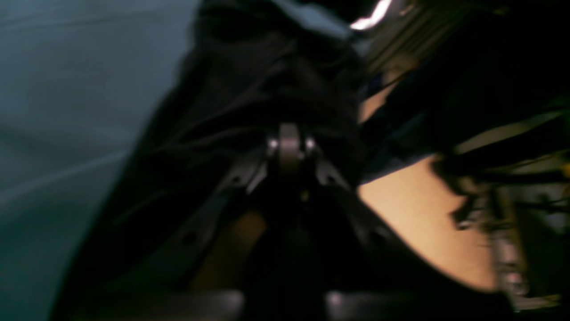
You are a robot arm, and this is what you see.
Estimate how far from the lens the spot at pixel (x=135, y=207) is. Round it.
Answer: ~0.16 m
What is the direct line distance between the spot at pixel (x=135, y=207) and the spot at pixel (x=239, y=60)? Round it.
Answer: ~0.16 m
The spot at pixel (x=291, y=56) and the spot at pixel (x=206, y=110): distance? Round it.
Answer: ~0.11 m
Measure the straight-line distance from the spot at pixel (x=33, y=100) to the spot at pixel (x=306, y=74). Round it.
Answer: ~0.21 m
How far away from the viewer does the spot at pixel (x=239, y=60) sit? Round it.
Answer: ~0.24 m
